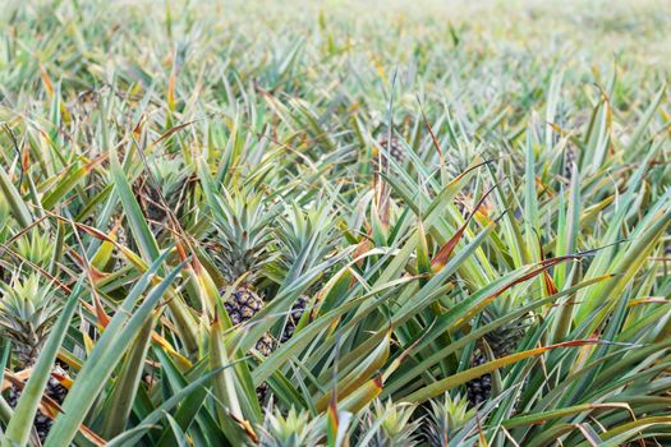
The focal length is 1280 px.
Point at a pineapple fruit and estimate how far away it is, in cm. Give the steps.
Location: (242, 256)
Opposite edges: (238, 193), (257, 350)
Size in the image = sqrt((257 - 238)^2 + (350 - 193)^2) = 158 px
Real size: about 27.0 cm
Distance from the camera = focal length * real size / size in the image = 1280 * 27.0 / 158 = 218.7 cm
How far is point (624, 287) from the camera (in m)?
2.258
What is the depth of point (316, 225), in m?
2.146
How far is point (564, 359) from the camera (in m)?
2.193
